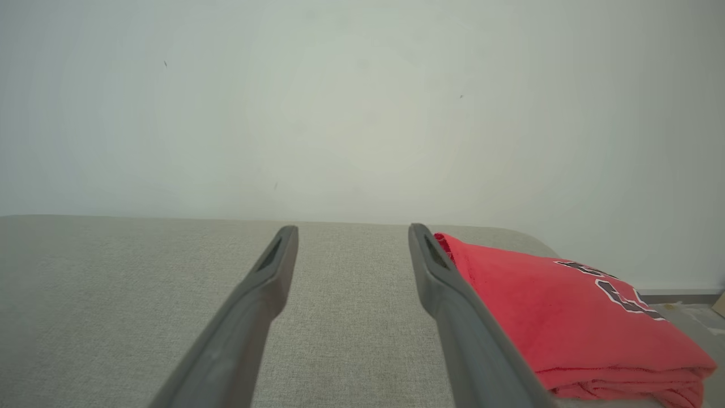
depth at the surface at (178, 39) (centimeters): 49.4
the surface at (94, 126) → the surface at (144, 153) length (centimeters): 11.0
the surface at (355, 246) camera distance (centimeters): 40.5
distance from the surface at (178, 39) to the surface at (420, 127) (centimeters): 48.3
distance to the surface at (245, 218) minus distance to the surface at (420, 127) (centimeters): 8.9
depth at the surface at (94, 126) (centimeters): 55.8
